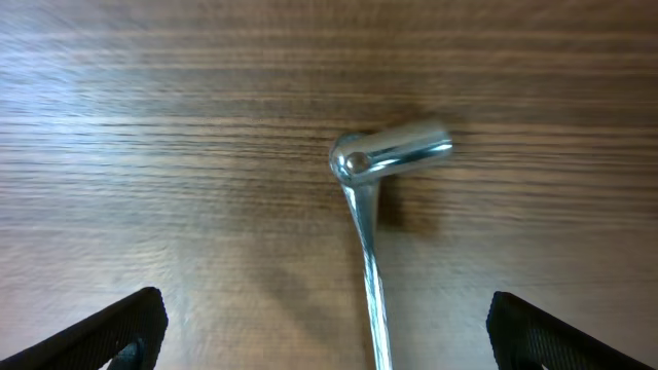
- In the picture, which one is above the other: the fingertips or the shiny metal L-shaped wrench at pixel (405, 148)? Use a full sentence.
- The shiny metal L-shaped wrench at pixel (405, 148) appears above the fingertips in the picture.
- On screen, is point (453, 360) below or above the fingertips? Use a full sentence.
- Point (453, 360) appears below the fingertips in the photo.
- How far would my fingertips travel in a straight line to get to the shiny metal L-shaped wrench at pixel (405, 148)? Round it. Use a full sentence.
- The gap from the gripper tips to the shiny metal L-shaped wrench at pixel (405, 148) is around 2 in.
